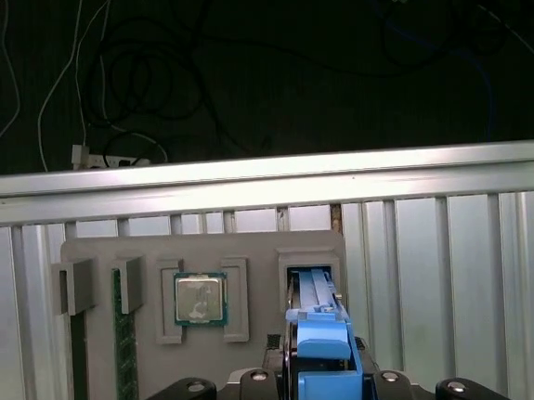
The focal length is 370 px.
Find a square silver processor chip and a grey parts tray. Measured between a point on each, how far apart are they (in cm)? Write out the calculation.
Square silver processor chip: at (199, 291), depth: about 25.6 cm
Grey parts tray: at (174, 352), depth: about 27.0 cm
Gap in the image plane: about 5.3 cm
Depth gap = 27.0 - 25.6 = 1.4 cm
Total distance = sqrt(gap in the image plane^2 + depth gap^2) = sqrt(5.3^2 + 1.4^2) = 5.5 cm
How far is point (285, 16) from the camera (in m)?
1.092
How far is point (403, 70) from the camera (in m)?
1.103
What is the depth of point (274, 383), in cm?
10.3
